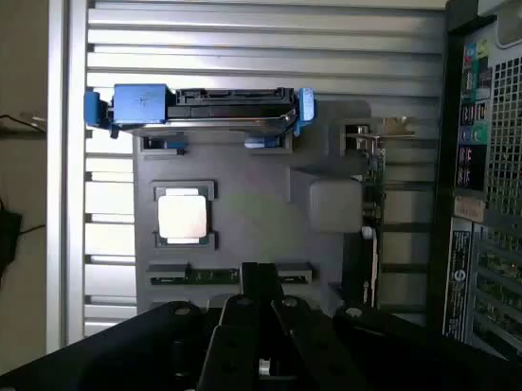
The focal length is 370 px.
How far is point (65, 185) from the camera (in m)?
0.35
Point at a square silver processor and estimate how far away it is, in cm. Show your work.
Pixel: (182, 213)
Endpoints: (158, 218), (207, 218)
Span in pixels = 207 − 158 = 49 px
Physical span ≈ 4.3 cm
Depth = focal length × physical span ÷ span in pixels = 370 × 4.3 ÷ 49 = 32.5 cm
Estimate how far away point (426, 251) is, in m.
0.35
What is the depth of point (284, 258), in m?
0.34
